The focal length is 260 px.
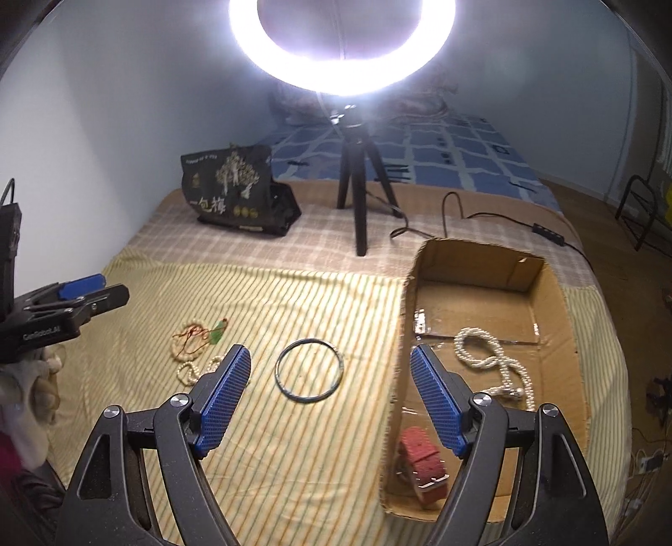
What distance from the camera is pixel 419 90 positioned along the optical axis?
74.1 centimetres

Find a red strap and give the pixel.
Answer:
[422, 462]

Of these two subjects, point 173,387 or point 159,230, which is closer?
point 173,387

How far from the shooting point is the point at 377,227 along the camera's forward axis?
1.297ft

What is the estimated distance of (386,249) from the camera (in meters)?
0.36

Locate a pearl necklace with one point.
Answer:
(492, 357)

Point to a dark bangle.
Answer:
(310, 370)

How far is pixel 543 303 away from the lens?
21.9 centimetres

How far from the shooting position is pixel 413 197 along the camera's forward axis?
44.1 cm

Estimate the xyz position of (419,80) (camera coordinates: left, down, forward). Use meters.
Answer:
(-0.326, -0.730, 0.700)

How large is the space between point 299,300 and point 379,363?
4.81 inches

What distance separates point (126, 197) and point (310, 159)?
19.13 inches

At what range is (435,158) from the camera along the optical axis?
0.61 m

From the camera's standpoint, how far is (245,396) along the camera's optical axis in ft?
0.76

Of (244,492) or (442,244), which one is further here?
(442,244)

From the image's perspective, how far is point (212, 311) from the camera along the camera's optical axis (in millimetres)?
313

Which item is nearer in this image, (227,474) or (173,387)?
(227,474)

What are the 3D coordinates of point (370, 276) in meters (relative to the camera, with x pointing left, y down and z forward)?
(-0.049, -0.003, 0.315)

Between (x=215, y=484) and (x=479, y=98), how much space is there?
67.59 inches

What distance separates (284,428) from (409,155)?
691 millimetres
